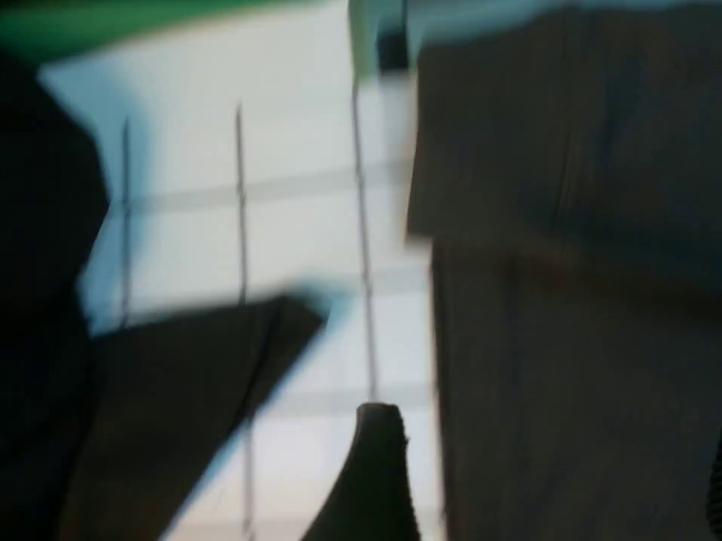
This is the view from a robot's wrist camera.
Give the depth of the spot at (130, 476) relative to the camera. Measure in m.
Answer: approx. 0.233 m
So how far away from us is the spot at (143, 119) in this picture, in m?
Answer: approx. 0.269 m
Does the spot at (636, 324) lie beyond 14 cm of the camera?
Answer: yes
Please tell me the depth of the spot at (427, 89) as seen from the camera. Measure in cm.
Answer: approx. 25.8 cm
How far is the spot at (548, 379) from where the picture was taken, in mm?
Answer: approx. 237 mm
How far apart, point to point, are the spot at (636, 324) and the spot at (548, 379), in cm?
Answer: approx. 3.5 cm
